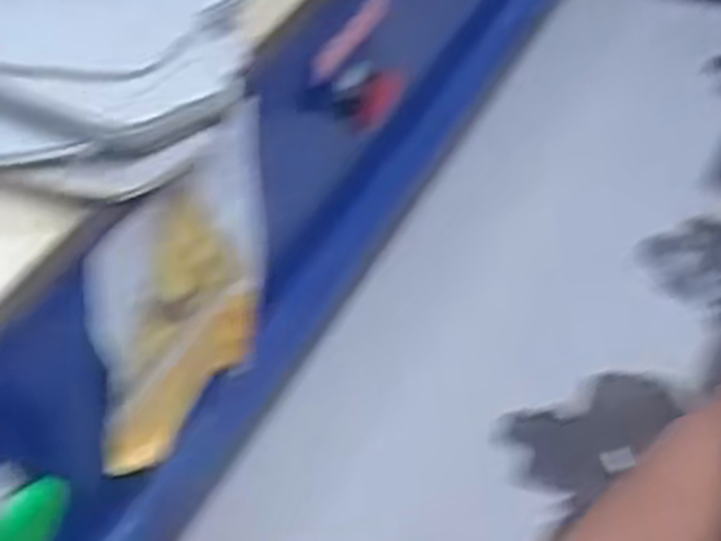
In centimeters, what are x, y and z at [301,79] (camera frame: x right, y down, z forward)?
(-3.2, -10.3, 61.3)

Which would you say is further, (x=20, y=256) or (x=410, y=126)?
(x=410, y=126)

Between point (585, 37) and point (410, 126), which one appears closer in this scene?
point (410, 126)

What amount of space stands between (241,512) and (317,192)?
268mm

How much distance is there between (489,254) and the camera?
37.31 inches

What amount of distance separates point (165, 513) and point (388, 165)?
0.290 metres

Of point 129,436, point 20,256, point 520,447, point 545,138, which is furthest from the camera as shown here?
point 545,138

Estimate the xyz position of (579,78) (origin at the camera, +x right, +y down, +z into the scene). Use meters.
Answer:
(0.198, -0.175, 1.055)

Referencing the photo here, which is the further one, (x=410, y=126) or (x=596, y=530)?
(x=410, y=126)

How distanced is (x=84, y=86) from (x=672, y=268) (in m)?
0.587

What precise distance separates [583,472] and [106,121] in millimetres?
456

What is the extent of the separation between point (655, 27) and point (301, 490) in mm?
592

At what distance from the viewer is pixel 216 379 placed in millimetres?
626

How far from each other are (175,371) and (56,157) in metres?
0.149

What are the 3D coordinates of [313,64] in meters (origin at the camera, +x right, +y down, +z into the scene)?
(-0.025, -0.111, 0.616)

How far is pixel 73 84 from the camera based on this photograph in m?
0.470

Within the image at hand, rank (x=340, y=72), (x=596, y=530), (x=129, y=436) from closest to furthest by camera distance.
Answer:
(x=596, y=530)
(x=129, y=436)
(x=340, y=72)

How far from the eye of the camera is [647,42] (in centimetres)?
111.4

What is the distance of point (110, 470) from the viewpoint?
0.552 meters

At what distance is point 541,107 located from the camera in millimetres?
1024

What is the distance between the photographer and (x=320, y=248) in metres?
0.726

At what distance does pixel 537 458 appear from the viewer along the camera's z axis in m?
0.784

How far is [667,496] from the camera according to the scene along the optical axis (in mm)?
488
